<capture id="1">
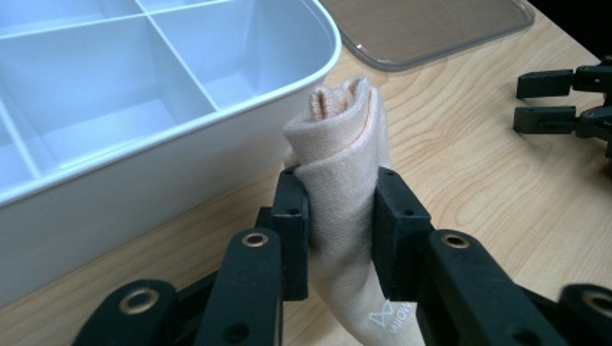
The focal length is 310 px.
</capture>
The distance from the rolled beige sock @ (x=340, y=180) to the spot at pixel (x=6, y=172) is 16 centimetres.
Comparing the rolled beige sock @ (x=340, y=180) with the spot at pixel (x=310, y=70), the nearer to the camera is the rolled beige sock @ (x=340, y=180).
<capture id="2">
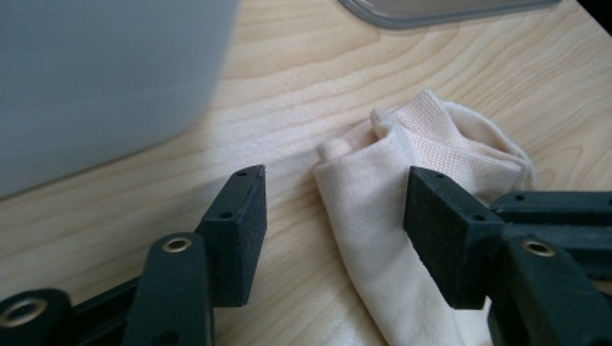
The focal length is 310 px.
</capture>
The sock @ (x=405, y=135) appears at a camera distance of 11 centimetres.
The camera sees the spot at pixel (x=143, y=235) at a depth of 10 centimetres.
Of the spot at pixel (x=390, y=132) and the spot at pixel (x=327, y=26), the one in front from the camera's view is the spot at pixel (x=390, y=132).
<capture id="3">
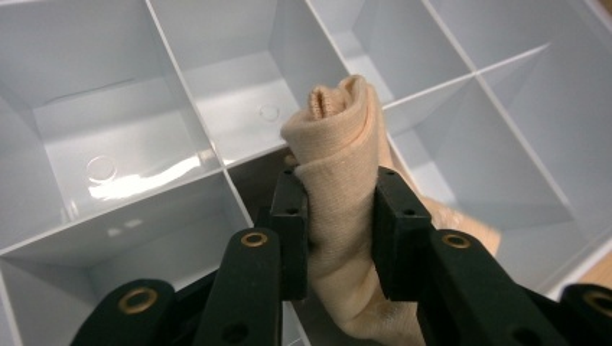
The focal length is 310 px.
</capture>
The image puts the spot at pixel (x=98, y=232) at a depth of 10 centimetres.
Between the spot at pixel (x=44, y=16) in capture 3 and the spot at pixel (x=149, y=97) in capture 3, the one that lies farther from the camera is the spot at pixel (x=149, y=97) in capture 3.
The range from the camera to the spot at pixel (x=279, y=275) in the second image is 10 centimetres.
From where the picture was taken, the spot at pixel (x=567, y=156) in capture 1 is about 28 centimetres away.
